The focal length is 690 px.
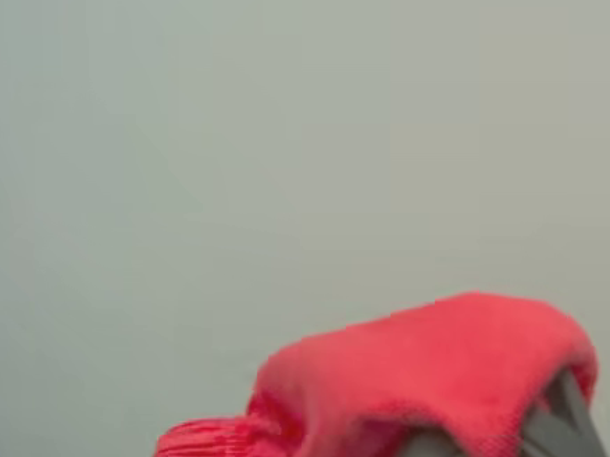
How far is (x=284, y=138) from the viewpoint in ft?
2.12

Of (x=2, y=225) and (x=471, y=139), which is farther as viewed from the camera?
(x=2, y=225)

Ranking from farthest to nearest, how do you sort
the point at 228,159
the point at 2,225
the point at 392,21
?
the point at 2,225 → the point at 228,159 → the point at 392,21

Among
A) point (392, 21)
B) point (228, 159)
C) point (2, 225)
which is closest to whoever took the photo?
point (392, 21)

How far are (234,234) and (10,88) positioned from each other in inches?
9.45

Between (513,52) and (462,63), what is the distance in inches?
1.76

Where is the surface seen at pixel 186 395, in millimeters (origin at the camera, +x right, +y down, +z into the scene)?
(-121, 178, 764)

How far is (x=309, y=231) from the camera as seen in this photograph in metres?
0.67

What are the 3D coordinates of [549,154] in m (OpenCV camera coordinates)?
(0.213, -0.066, 0.576)

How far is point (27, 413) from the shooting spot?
83.4 centimetres

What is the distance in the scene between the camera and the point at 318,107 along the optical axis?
2.058 feet

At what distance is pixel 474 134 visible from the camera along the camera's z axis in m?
0.59

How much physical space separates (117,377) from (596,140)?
55.1cm

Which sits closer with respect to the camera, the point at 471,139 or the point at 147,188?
the point at 471,139

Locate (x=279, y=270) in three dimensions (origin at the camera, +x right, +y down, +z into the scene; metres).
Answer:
(-0.022, 0.042, 0.689)

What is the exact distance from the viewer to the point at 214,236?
699mm

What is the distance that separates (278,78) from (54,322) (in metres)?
0.36

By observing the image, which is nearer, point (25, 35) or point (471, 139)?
point (471, 139)

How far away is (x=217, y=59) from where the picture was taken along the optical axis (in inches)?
25.24

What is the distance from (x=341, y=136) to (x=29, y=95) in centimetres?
29.1

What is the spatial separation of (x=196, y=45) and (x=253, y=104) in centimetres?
6.8

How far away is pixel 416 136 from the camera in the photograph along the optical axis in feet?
2.00

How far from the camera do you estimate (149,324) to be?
751 millimetres
